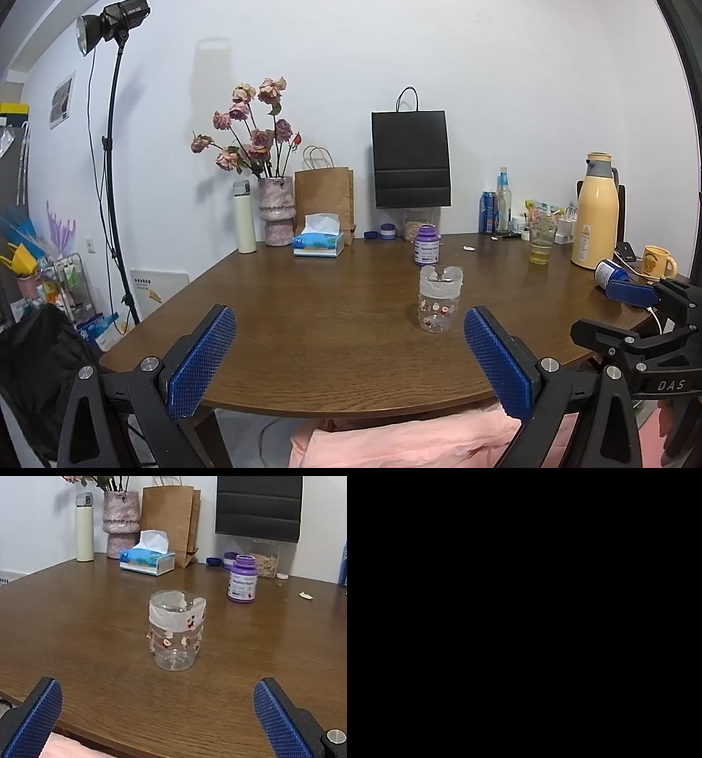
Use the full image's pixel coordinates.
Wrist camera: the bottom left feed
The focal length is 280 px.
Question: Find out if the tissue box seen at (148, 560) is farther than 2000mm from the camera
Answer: No

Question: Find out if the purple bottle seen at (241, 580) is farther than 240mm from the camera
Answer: Yes

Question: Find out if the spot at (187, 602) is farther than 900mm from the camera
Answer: No

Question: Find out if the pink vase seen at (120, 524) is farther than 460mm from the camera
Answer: Yes

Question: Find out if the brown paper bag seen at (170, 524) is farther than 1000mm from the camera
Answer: No

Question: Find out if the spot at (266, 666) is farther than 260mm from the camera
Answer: Yes

